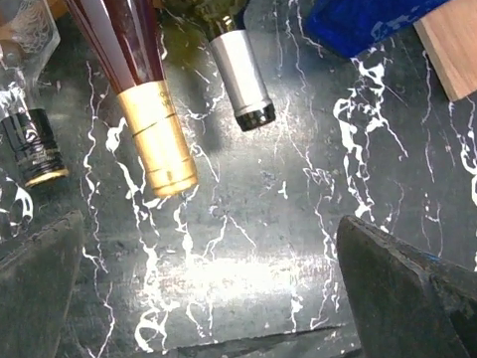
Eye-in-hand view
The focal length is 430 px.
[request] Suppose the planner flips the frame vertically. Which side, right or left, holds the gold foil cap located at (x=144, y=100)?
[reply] left
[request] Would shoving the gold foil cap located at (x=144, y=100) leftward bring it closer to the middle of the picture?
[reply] no
